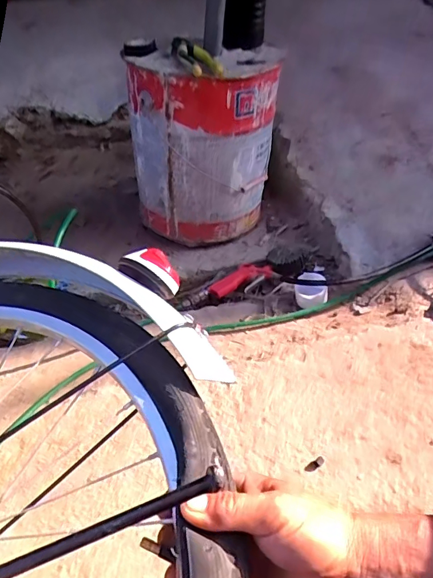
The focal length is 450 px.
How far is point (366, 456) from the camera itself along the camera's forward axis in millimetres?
596

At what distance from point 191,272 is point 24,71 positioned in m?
0.704

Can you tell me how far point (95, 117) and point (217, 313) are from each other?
0.696 m

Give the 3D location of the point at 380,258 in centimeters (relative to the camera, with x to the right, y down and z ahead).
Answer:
(30.7, -5.7, 84.2)

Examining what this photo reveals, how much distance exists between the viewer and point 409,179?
946mm

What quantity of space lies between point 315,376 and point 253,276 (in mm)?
242

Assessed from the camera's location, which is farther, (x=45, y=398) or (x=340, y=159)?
(x=340, y=159)

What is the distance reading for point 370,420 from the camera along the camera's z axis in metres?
0.633

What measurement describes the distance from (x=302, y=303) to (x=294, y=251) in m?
0.100

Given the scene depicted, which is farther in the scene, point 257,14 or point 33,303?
point 257,14

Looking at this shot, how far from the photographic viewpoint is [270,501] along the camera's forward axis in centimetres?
29.3

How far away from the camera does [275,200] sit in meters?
0.998

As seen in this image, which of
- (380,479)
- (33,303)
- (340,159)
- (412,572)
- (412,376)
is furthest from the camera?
(340,159)

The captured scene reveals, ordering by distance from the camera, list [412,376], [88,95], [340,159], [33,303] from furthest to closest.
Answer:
1. [88,95]
2. [340,159]
3. [412,376]
4. [33,303]

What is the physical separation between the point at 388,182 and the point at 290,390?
0.518m

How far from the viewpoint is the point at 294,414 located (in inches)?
25.60

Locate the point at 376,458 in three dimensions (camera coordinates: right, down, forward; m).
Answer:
(0.212, 0.224, 0.594)

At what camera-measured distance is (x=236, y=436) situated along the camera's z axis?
2.069 ft

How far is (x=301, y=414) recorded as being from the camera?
2.131 feet

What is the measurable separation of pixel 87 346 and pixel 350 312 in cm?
54.2

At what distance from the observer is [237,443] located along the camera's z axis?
625 millimetres

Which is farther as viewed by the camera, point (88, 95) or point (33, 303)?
point (88, 95)

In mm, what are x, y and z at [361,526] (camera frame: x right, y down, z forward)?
(98, 160, 300)
